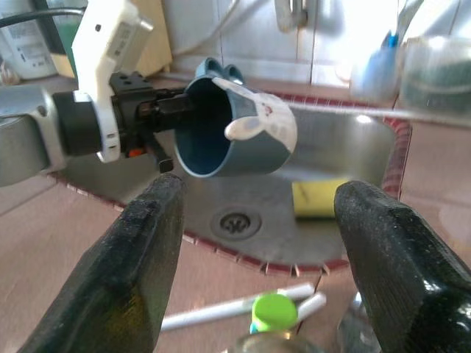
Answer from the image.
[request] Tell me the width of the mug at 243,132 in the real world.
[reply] About 9.7 centimetres.
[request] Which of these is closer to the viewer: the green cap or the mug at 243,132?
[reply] The green cap.
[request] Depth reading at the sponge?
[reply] About 48.9 centimetres.
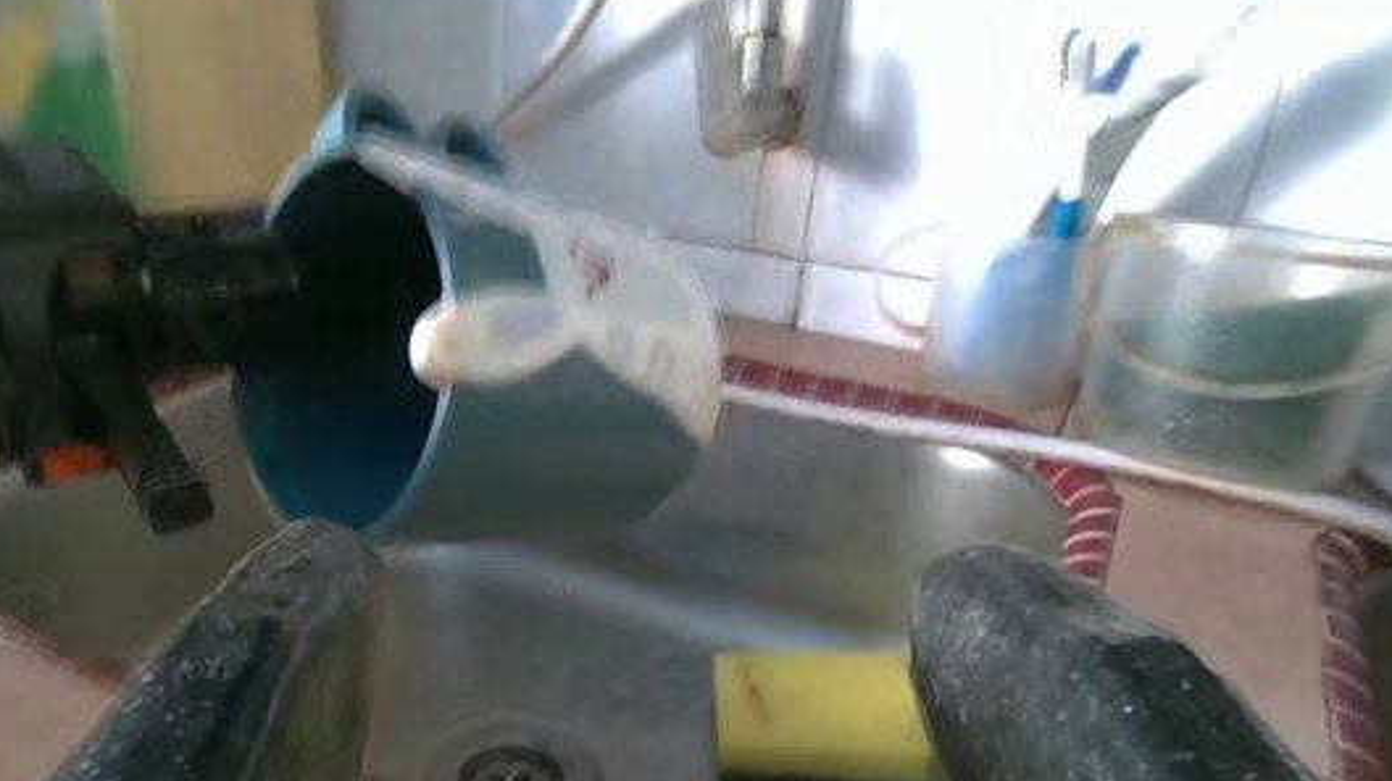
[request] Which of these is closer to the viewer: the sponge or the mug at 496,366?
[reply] The mug.
